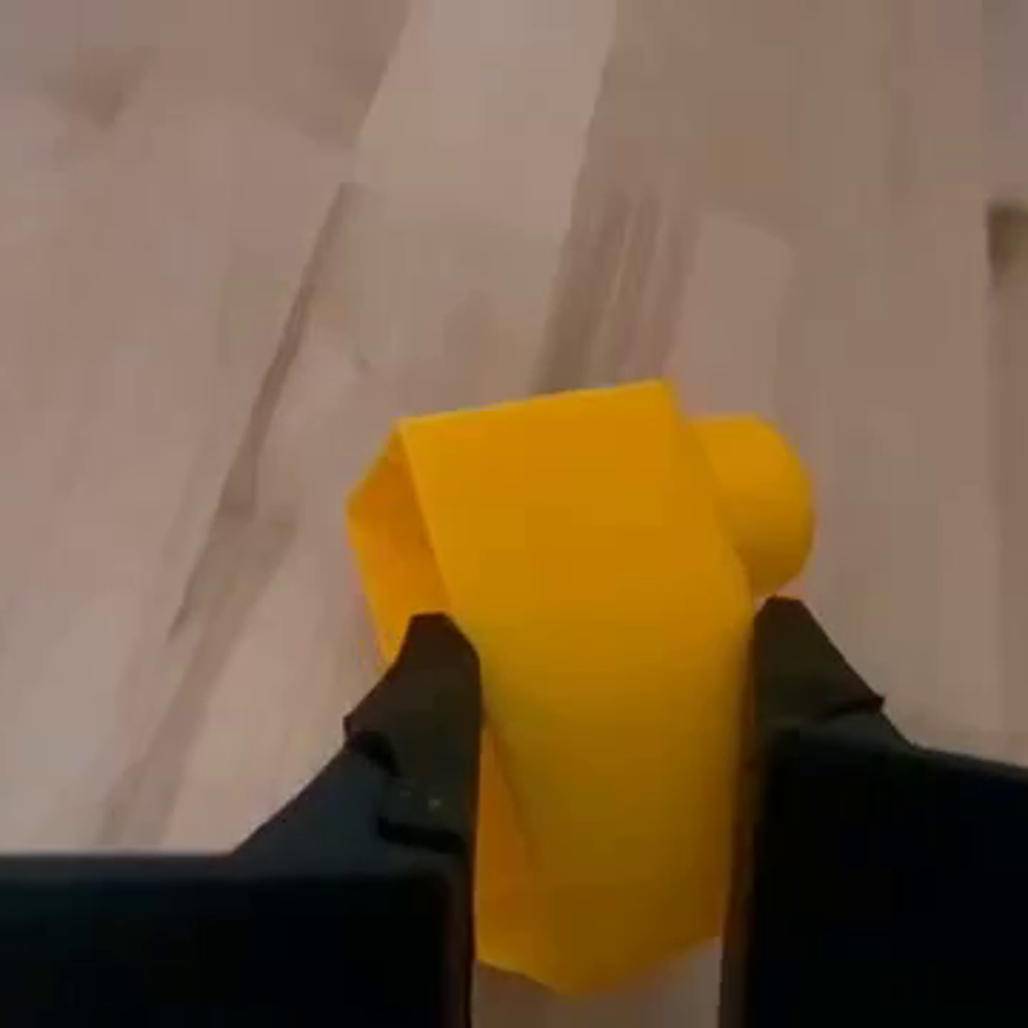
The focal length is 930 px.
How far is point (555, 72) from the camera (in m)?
0.212
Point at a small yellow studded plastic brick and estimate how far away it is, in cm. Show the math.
Position in the image: (595, 598)
Edges: (559, 395), (656, 963)
Size in the image = √((656 − 559)² + (963 − 395)²) = 576 px
True size ≈ 6.0 cm
Depth = focal length × true size / size in the image = 930 × 6.0 / 576 = 9.7 cm
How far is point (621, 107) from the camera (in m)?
0.210
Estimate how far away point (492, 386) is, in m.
0.173
